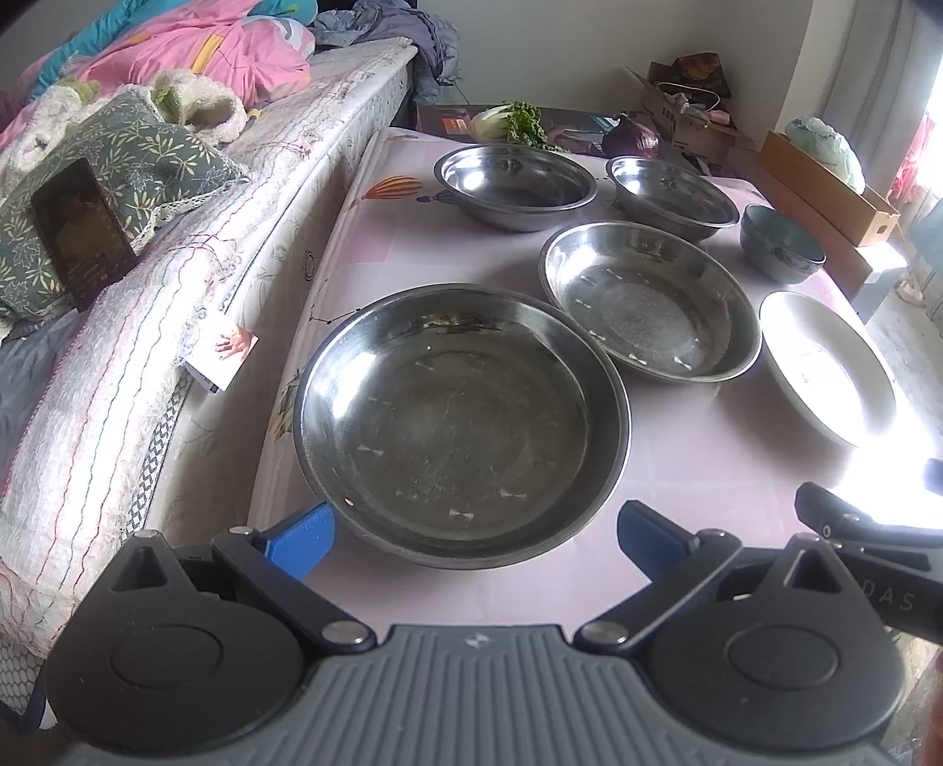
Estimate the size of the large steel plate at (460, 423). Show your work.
Physical size ~ 19.6 cm
Opposite edges: (293, 411), (628, 443)
Size in pixels = sqrt((628 - 293)**2 + (443 - 411)**2) = 337 px
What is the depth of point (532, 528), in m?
0.234
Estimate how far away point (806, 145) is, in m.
0.799
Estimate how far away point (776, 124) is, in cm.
109.4
